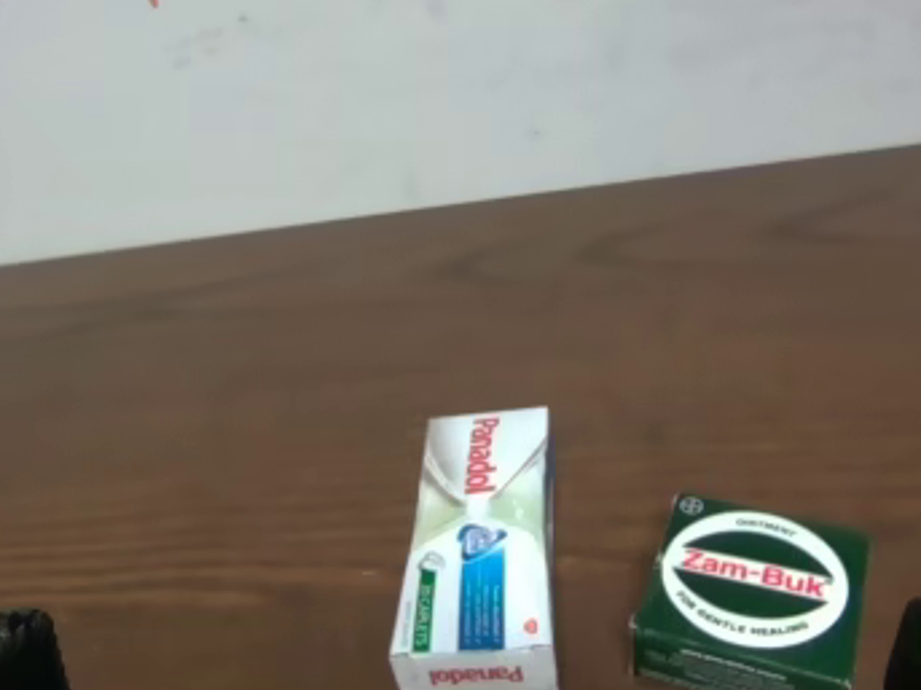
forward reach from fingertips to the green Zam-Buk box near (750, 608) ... 12.9 centimetres
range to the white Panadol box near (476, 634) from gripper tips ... 18.2 centimetres
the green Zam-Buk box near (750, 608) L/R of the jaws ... right
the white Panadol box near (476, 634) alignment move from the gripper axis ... 0.8 centimetres right, 12.7 centimetres down
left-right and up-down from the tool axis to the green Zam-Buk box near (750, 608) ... 9.0 centimetres right, 11.5 centimetres down
